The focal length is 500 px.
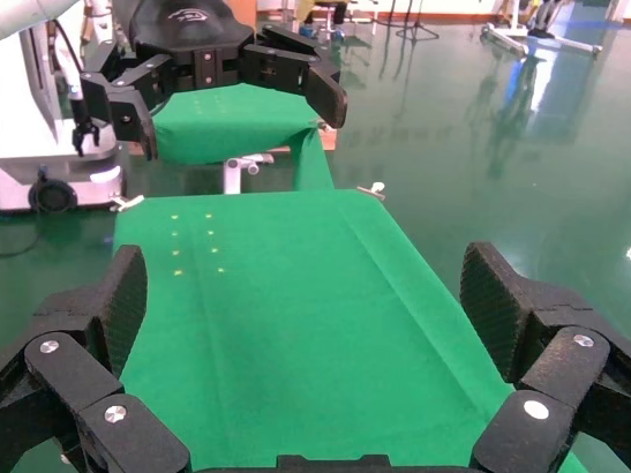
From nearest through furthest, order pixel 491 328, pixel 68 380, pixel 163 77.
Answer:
pixel 68 380, pixel 491 328, pixel 163 77

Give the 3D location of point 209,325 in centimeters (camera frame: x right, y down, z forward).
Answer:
(-16.1, 13.5, 75.3)

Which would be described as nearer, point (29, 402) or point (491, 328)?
point (29, 402)

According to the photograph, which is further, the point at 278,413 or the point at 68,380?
the point at 278,413

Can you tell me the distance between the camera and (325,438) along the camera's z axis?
24.09 inches

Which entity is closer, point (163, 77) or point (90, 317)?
point (90, 317)

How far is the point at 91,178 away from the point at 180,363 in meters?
1.62

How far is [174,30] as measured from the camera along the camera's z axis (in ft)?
0.98

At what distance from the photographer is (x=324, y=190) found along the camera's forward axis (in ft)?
3.64

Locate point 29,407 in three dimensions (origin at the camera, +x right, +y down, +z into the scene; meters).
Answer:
(-0.054, 0.033, 0.091)

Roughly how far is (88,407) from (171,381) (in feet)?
2.04

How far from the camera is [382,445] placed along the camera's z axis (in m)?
0.61

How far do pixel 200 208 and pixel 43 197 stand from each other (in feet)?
4.42

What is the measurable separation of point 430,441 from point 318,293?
0.29 m

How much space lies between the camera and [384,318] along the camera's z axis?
0.79m

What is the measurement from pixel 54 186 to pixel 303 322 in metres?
1.66

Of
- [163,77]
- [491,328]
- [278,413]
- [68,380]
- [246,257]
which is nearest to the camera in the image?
[68,380]

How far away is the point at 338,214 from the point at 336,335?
33.9 cm

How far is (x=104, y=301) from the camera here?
113 mm

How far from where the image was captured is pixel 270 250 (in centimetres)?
91.8

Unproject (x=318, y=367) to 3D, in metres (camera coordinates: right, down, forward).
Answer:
(0.003, 0.181, 0.703)

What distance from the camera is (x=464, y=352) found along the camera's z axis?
0.74m

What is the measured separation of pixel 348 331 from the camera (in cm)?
76.3
